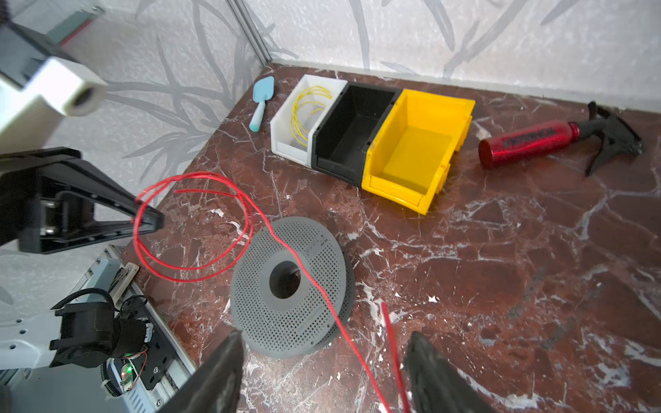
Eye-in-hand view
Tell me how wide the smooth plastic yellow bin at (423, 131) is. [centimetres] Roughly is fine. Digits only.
12

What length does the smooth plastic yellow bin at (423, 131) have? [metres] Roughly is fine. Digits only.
0.19

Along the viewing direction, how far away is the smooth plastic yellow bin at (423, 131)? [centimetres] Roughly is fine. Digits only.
46

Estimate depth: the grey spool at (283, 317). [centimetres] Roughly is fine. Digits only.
34

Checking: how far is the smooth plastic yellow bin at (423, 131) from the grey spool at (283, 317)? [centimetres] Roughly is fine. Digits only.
41

